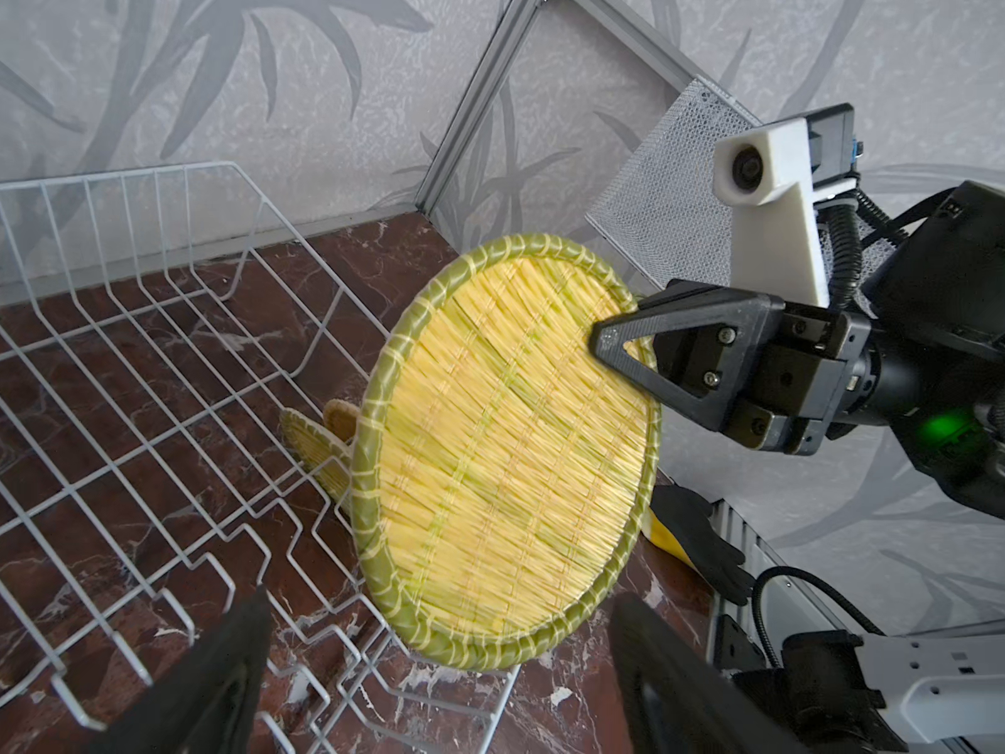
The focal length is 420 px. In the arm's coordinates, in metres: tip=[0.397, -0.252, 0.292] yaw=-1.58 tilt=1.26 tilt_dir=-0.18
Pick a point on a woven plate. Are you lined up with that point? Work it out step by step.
Woven plate: pixel (506, 448)
Spot straight below the gripper: (241, 733)
Gap right in the image ~ 0.054 m
Gap up in the image ~ 0.082 m
Image right, in the arm's axes = (cos(yaw), sin(yaw)) = (cos(-1.58), sin(-1.58)) = (-0.009, -1.000)
Image up, in the arm's axes = (-sin(yaw), cos(yaw)) = (1.000, -0.009)
Move = gap right * image right + gap up * image up = 0.054 * (-0.009, -1.000) + 0.082 * (1.000, -0.009) = (0.082, -0.055) m
New position = tip + move = (0.397, -0.252) + (0.082, -0.055) = (0.479, -0.307) m
Length of the move = sqrt(0.082**2 + (-0.055)**2) = 0.099 m
Lined up (within 0.02 m)? 0.099 >= 0.02, so no
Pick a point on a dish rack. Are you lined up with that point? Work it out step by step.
Dish rack: pixel (79, 352)
Spot straight below the gripper: (241, 733)
Gap right in the image ~ -0.201 m
Gap up in the image ~ 0.228 m
Image right, in the arm's axes = (cos(yaw), sin(yaw)) = (cos(-1.58), sin(-1.58)) = (-0.009, -1.000)
Image up, in the arm's axes = (-sin(yaw), cos(yaw)) = (1.000, -0.009)
Move = gap right * image right + gap up * image up = -0.201 * (-0.009, -1.000) + 0.228 * (1.000, -0.009) = (0.230, 0.199) m
New position = tip + move = (0.397, -0.252) + (0.230, 0.199) = (0.627, -0.053) m
Length of the move = sqrt(0.230**2 + 0.199**2) = 0.304 m
Lined up (within 0.02 m)? 0.304 >= 0.02, so no
